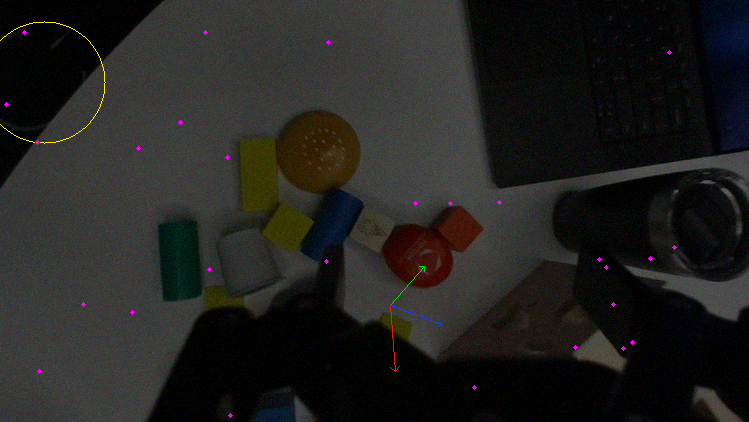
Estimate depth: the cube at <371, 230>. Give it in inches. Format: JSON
{"estimate_in": 14.3}
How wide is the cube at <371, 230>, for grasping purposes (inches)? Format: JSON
{"estimate_in": 1.2}
